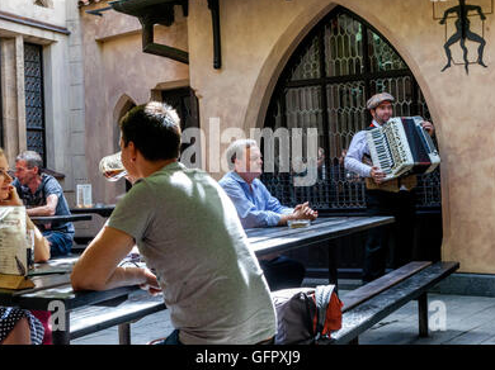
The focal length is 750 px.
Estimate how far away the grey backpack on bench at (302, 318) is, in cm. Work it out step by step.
Edge pixels: (276, 314), (342, 314)
Actual size ~ 30.6 cm
Size in the image = 342 - 276 = 66 px
Distance = focal length * actual size / size in the image = 750 * 30.6 / 66 = 347.7 cm
